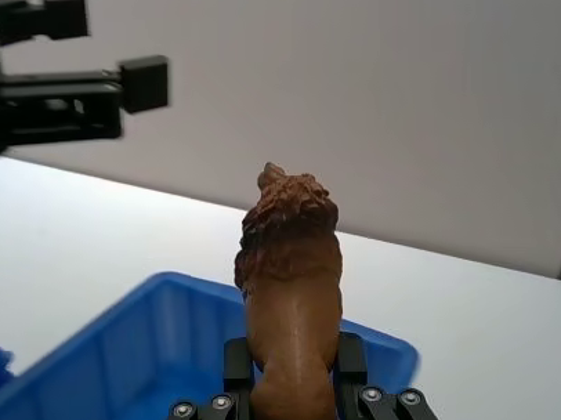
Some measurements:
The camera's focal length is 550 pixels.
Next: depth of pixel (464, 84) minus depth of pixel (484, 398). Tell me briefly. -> Approximately 0.116 m.
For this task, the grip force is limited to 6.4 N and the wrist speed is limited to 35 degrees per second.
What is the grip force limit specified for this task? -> 6.4 N
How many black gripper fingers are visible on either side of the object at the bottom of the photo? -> There are two black gripper fingers.
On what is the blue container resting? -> On the white surface.
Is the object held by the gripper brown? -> Yes, it is brown.
